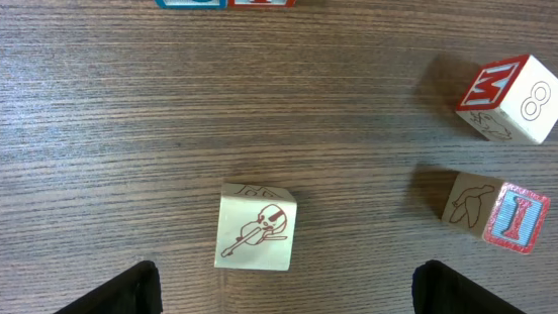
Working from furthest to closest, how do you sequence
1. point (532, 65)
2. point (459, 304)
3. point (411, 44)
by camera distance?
point (411, 44) > point (532, 65) > point (459, 304)

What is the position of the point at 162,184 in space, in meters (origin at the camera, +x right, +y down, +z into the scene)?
(-0.052, 0.012, 0.150)

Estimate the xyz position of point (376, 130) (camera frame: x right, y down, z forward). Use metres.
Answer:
(0.049, -0.013, 0.163)

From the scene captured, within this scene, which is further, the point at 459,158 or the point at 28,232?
the point at 459,158

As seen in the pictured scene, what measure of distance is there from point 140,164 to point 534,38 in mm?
213

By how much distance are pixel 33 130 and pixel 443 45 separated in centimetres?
19.3

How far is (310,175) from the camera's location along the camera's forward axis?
0.160 meters

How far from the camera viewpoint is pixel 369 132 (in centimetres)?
16.3

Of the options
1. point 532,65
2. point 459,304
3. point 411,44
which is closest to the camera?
point 459,304

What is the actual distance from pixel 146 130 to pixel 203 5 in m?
0.060

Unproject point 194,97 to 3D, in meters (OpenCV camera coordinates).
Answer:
(-0.037, -0.027, 0.148)

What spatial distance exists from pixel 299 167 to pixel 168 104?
0.066 meters

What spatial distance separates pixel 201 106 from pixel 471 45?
141 mm

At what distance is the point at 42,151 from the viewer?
0.464 ft

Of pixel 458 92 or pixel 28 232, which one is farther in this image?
pixel 458 92

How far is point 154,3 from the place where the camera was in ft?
0.466

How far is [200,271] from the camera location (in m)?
0.157

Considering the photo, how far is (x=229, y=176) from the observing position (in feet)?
0.506

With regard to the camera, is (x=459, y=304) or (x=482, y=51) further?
(x=482, y=51)

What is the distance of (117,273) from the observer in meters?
0.151

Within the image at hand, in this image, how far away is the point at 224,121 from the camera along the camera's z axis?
0.151 metres

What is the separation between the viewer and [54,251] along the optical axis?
0.146m

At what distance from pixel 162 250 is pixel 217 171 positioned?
0.045m
